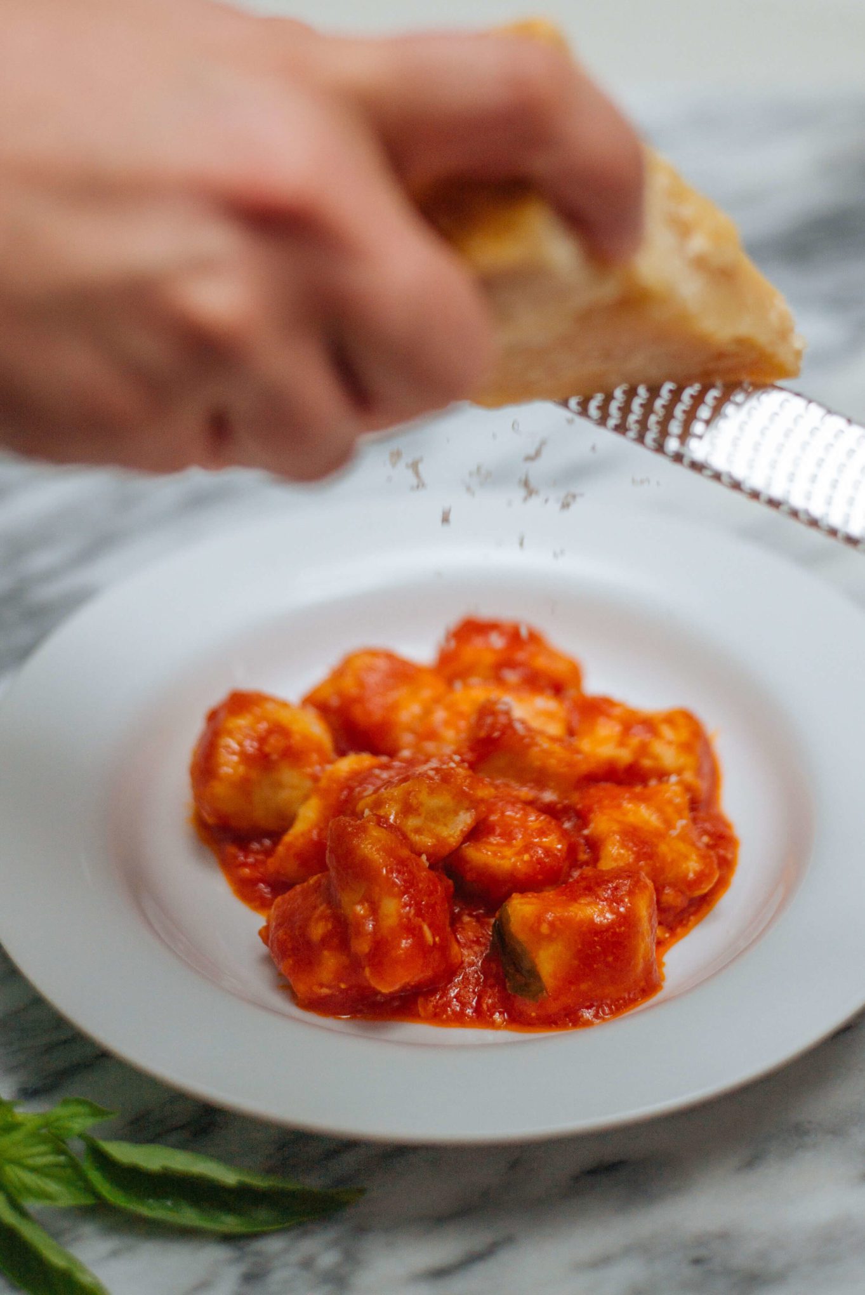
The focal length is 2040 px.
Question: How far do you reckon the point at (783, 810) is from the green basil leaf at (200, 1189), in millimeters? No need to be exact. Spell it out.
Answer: One hundred ninety-nine millimetres

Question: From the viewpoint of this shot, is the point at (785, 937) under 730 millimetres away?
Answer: Yes

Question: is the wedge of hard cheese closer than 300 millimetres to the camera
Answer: No

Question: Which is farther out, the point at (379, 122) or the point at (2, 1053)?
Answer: The point at (2, 1053)

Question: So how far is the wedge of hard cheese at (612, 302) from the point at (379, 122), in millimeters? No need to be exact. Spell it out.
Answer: Eighty-eight millimetres

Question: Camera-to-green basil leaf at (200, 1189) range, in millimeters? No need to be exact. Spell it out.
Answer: Four hundred seventy-one millimetres

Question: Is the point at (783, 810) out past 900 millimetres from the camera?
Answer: No

